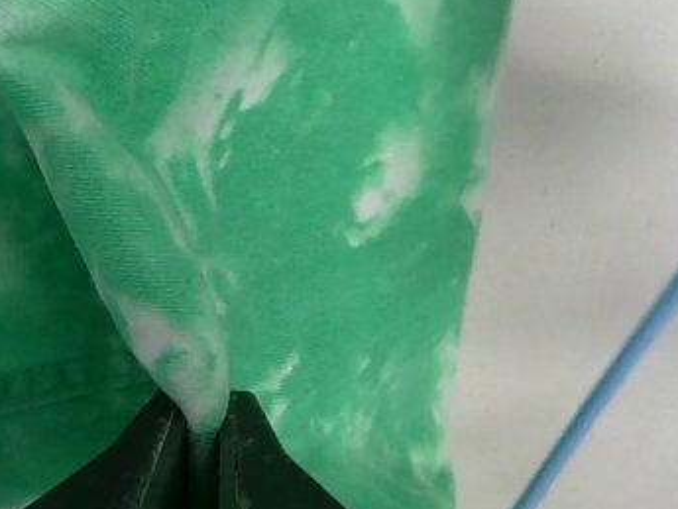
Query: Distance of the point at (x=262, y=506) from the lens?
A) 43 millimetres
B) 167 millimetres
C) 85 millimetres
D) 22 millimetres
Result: C)
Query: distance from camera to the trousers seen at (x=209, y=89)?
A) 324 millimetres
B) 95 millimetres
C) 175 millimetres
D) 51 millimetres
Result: C)
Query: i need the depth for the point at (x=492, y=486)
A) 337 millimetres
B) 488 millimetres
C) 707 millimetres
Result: A)
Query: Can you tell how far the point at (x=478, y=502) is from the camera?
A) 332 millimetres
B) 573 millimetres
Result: A)
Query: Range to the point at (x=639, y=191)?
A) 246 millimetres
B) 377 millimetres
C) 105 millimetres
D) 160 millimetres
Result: B)
